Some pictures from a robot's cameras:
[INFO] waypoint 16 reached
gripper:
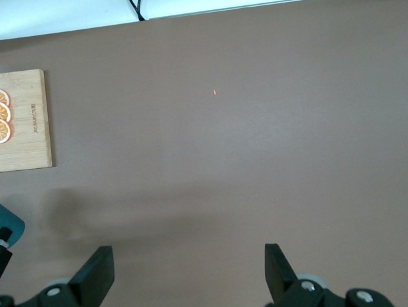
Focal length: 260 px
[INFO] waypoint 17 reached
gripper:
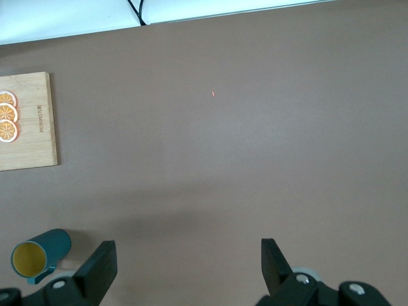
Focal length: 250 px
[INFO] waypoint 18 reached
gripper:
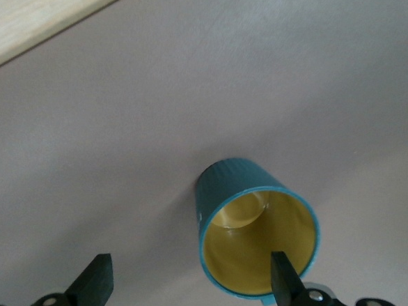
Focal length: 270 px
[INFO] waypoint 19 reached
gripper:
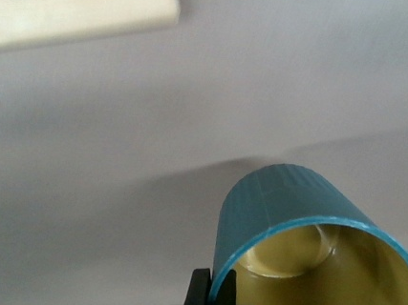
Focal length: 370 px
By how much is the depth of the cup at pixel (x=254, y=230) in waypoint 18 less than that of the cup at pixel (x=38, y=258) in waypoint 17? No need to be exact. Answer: 32 centimeters
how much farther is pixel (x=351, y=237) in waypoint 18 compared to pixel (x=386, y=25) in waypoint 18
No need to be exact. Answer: Around 4 centimeters
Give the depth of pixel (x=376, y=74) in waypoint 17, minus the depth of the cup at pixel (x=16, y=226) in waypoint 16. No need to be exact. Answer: 9 centimeters
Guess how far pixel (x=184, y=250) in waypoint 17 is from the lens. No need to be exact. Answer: Around 61 centimeters
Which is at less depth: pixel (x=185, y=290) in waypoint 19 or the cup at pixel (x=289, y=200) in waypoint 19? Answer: The cup at pixel (x=289, y=200) in waypoint 19
